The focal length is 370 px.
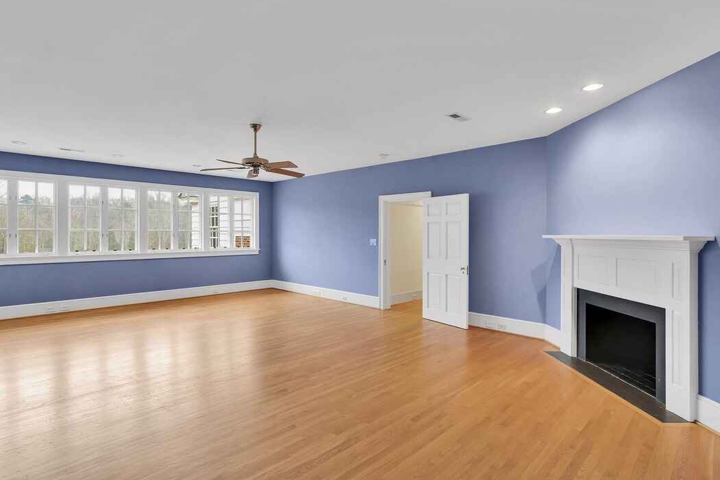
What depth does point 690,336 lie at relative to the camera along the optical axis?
9.83 ft

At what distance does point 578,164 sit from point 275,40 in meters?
3.68

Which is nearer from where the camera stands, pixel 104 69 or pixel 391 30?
pixel 391 30

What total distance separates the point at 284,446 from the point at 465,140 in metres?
4.43

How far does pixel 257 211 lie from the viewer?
9.15 m

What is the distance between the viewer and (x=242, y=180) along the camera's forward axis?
8809 millimetres

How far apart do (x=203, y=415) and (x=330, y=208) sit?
554cm

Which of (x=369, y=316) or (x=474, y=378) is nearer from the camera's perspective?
(x=474, y=378)

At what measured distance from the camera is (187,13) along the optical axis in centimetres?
213

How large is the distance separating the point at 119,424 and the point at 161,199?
590 cm

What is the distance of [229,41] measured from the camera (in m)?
2.47

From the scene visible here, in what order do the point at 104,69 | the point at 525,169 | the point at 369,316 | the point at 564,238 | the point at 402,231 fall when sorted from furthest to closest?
the point at 402,231
the point at 369,316
the point at 525,169
the point at 564,238
the point at 104,69

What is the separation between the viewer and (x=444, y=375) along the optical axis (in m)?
3.81

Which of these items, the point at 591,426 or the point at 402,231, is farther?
the point at 402,231

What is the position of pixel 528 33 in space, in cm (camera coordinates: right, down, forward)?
(110, -136, 246)

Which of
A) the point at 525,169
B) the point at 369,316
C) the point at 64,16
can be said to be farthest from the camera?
the point at 369,316

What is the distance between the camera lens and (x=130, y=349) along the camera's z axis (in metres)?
4.49

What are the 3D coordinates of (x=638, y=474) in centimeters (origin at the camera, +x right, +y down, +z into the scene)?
(165, 139, 231)

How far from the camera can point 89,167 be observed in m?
6.65

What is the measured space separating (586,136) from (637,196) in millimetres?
1026

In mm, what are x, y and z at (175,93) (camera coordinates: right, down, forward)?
(-1735, -1374, 3393)

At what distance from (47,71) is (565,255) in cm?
538

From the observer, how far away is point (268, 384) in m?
3.52
